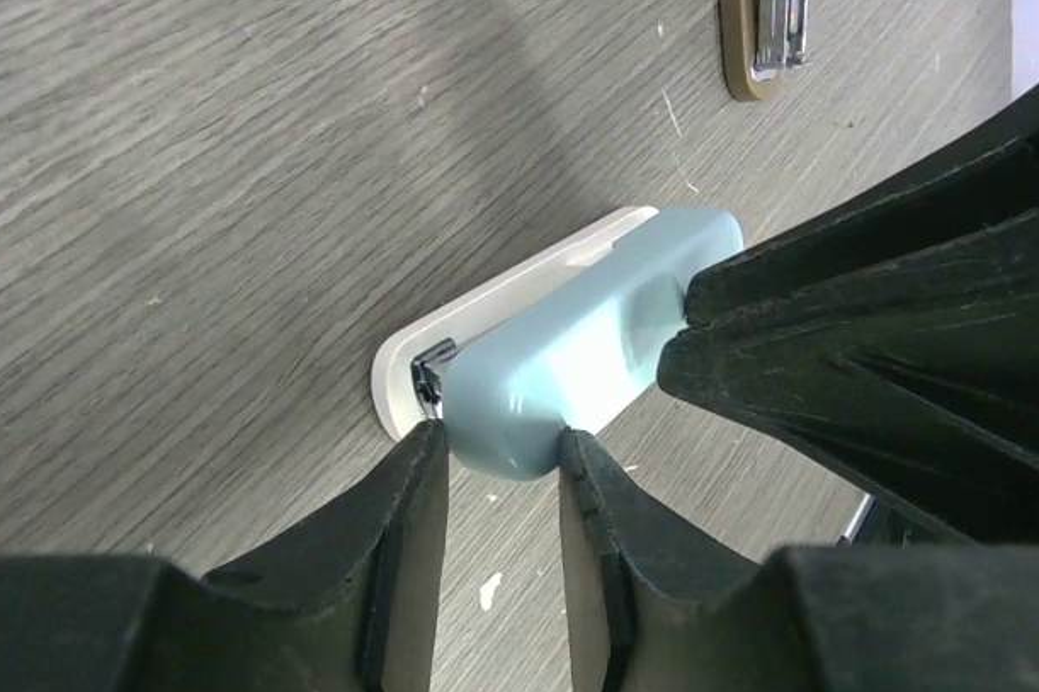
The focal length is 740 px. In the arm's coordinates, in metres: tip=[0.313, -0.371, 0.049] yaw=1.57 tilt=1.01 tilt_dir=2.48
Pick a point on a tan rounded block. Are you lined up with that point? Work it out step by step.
Tan rounded block: at (769, 12)
Spot straight below the gripper: (499, 437)
Gap right in the picture ≈ 0.131 m
Gap up in the picture ≈ 0.114 m
Picture right, in the arm's axes = (cos(yaw), sin(yaw)) = (cos(1.57), sin(1.57)) = (0.001, 1.000)
Picture up, in the arm's axes = (-sin(yaw), cos(yaw)) = (-1.000, 0.001)
Move = gap right × picture right + gap up × picture up = 0.131 × (0.001, 1.000) + 0.114 × (-1.000, 0.001) = (-0.114, 0.131) m
Target = tip + move = (0.313, -0.371) + (-0.114, 0.131) = (0.199, -0.240) m
Length of the move = √((-0.114)² + 0.131²) = 0.174 m
Lined up (within 0.02 m)? 0.174 ≥ 0.02, so no
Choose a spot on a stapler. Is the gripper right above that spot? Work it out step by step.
Stapler: at (584, 339)
Spot straight below the gripper: (499, 437)
Gap right in the picture ≈ 0.016 m
Gap up in the picture ≈ 0.020 m
Picture right, in the arm's axes = (cos(yaw), sin(yaw)) = (cos(1.57), sin(1.57)) = (0.001, 1.000)
Picture up, in the arm's axes = (-sin(yaw), cos(yaw)) = (-1.000, 0.001)
Move = gap right × picture right + gap up × picture up = 0.016 × (0.001, 1.000) + 0.020 × (-1.000, 0.001) = (-0.020, 0.016) m
Target = tip + move = (0.313, -0.371) + (-0.020, 0.016) = (0.293, -0.355) m
Length of the move = √((-0.020)² + 0.016²) = 0.026 m
Lined up (within 0.02 m)? 0.026 ≥ 0.02, so no
